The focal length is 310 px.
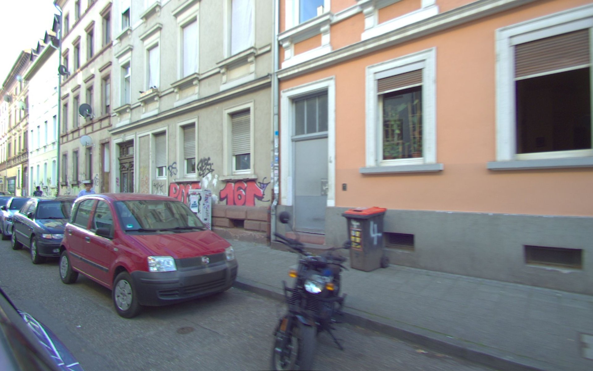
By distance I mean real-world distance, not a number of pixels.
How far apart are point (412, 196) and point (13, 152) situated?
45390 millimetres

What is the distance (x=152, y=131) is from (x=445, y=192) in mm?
10999

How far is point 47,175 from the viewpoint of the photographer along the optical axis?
23.8 m

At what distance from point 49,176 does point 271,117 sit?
23539mm

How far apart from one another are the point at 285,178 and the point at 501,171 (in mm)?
4452

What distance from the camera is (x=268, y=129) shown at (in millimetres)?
7975

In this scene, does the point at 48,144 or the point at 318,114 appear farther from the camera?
the point at 48,144

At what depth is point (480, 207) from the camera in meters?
4.91

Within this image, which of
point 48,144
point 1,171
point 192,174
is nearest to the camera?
point 192,174

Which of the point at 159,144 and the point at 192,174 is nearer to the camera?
the point at 192,174

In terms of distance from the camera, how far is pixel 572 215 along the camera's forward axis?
4.10 m

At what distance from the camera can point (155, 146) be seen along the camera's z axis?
489 inches

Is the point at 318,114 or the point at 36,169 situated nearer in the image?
the point at 318,114

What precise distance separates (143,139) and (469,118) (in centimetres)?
1208

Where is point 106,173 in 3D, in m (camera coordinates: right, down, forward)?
(-9.85, -0.58, 16.39)

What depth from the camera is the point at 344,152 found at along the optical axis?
21.4ft

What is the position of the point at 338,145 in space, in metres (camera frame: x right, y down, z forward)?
(1.01, -0.81, 6.61)

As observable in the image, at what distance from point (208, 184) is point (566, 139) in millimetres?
9732

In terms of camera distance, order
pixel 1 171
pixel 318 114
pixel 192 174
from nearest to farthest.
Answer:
pixel 318 114 < pixel 192 174 < pixel 1 171

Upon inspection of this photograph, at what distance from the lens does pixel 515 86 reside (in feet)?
15.1

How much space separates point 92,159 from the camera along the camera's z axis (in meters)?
17.8

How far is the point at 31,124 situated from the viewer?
92.1ft

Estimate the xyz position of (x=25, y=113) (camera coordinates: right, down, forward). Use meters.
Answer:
(-26.49, -6.79, 30.62)
